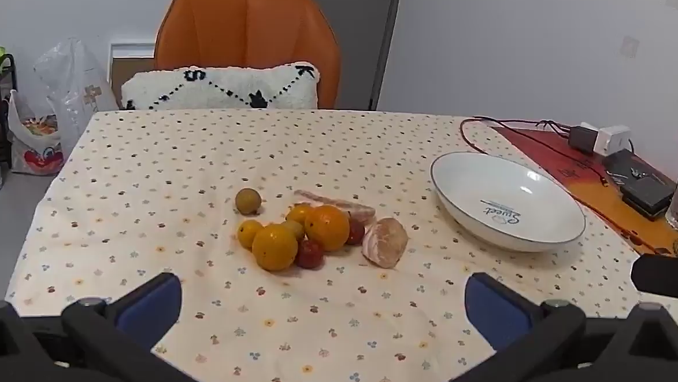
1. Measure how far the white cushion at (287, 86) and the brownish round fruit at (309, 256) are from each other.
Straight-line distance, the white cushion at (287, 86) to the brownish round fruit at (309, 256): 28.4in.
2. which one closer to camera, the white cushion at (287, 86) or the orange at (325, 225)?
Weighing the white cushion at (287, 86) against the orange at (325, 225) for camera distance, the nearer is the orange.
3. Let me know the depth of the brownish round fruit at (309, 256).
From the lens, the brownish round fruit at (309, 256) is about 14.7in away.
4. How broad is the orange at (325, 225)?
The width across the orange at (325, 225) works out to 1.7in.
